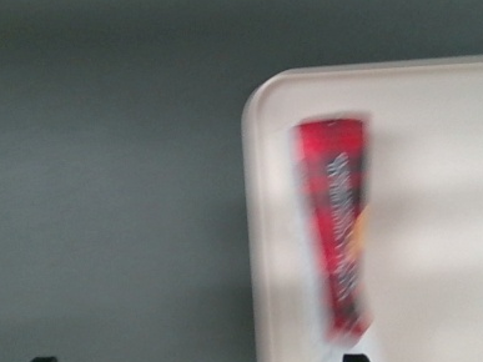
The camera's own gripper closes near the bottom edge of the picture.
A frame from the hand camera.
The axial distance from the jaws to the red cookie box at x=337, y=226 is 11.5 centimeters.
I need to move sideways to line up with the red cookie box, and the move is 7.2 centimeters right.
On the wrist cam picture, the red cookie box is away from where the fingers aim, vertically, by 2.1 centimeters up.
